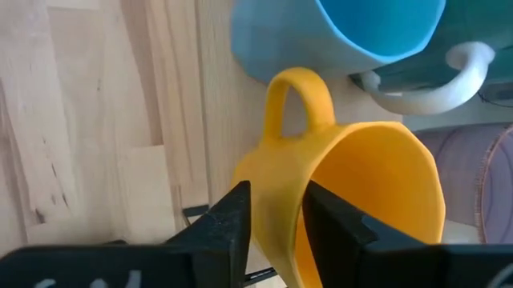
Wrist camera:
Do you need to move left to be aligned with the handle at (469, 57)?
no

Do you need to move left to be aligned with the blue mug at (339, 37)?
no

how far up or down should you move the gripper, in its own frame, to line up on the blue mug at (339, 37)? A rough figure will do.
6 centimetres up

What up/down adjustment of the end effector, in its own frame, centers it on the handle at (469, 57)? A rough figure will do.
5 centimetres up

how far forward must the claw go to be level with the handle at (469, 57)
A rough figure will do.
approx. 5 centimetres

